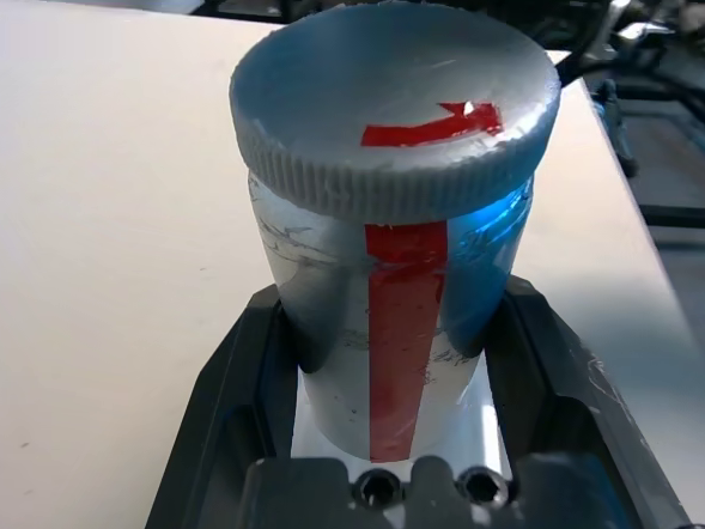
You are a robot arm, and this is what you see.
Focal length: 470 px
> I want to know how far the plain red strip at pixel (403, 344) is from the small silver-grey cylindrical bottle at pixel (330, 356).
1.7cm
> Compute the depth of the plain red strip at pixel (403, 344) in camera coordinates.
8.9cm
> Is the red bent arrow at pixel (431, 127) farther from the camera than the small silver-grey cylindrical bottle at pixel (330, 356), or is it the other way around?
the small silver-grey cylindrical bottle
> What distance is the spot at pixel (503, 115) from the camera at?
6.6cm
